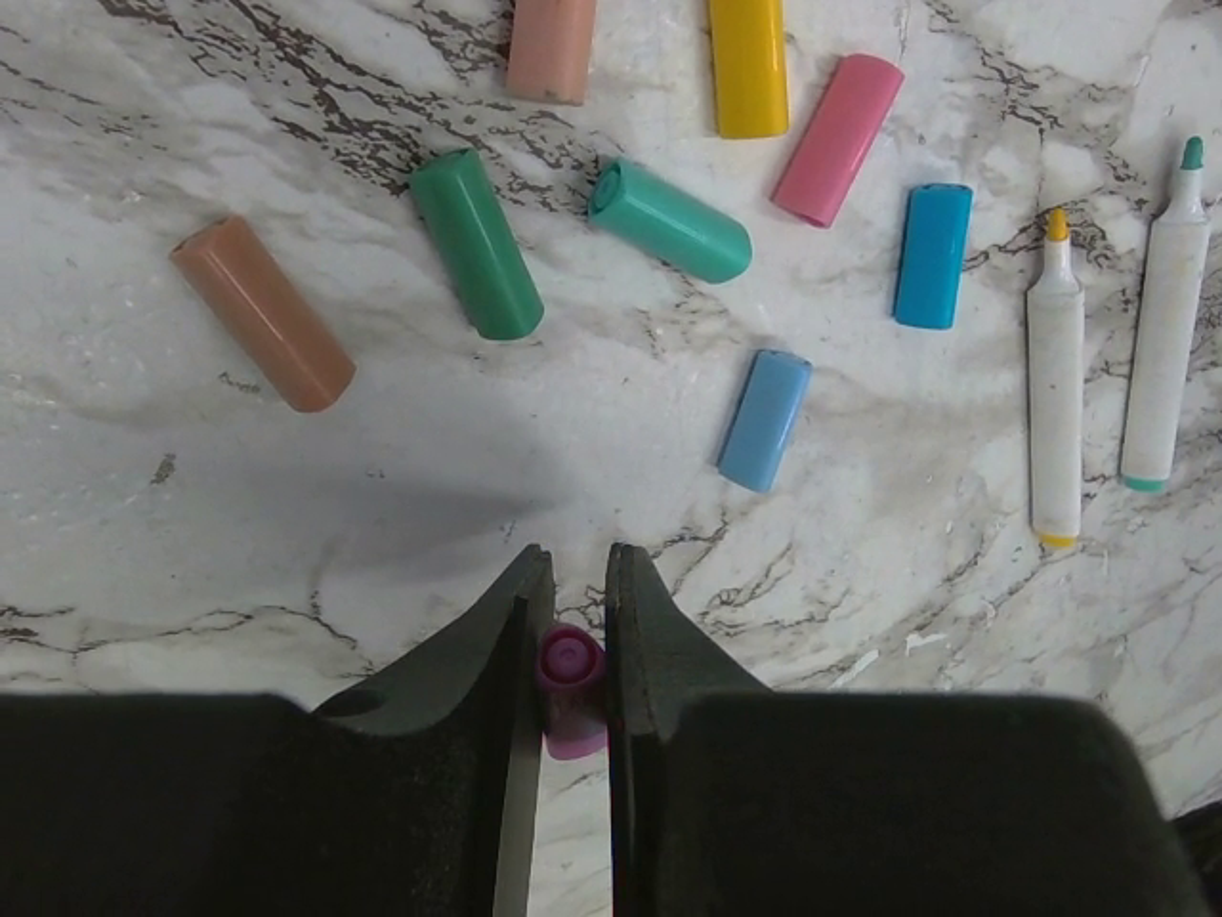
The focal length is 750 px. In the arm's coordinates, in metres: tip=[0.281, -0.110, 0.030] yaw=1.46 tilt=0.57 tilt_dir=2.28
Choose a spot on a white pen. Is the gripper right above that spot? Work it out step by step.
White pen: at (1054, 300)
Where the gripper would land: (551, 520)
Gap right in the image ≈ 0.133 m
Gap up in the image ≈ 0.037 m
Image right, in the arm's axes = (cos(yaw), sin(yaw)) = (cos(1.46), sin(1.46)) = (0.111, 0.994)
Image up, in the arm's axes = (-sin(yaw), cos(yaw)) = (-0.994, 0.111)
Move = gap right × image right + gap up × image up = 0.133 × (0.111, 0.994) + 0.037 × (-0.994, 0.111) = (-0.022, 0.136) m
Target = tip + move = (0.281, -0.110) + (-0.022, 0.136) = (0.259, 0.026) m
Distance to move = √((-0.022)² + 0.136²) = 0.138 m
Lined up (within 0.02 m)? 0.138 ≥ 0.02, so no
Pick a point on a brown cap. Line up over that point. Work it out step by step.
Brown cap: at (222, 258)
Where the gripper would land: (551, 520)
Gap right in the image ≈ -0.051 m
Gap up in the image ≈ 0.062 m
Image right, in the arm's axes = (cos(yaw), sin(yaw)) = (cos(1.46), sin(1.46)) = (0.111, 0.994)
Image up, in the arm's axes = (-sin(yaw), cos(yaw)) = (-0.994, 0.111)
Move = gap right × image right + gap up × image up = -0.051 × (0.111, 0.994) + 0.062 × (-0.994, 0.111) = (-0.067, -0.044) m
Target = tip + move = (0.281, -0.110) + (-0.067, -0.044) = (0.214, -0.154) m
Distance to move = √((-0.067)² + (-0.044)²) = 0.080 m
Lined up already (within 0.02 m)? 0.080 ≥ 0.02, so no
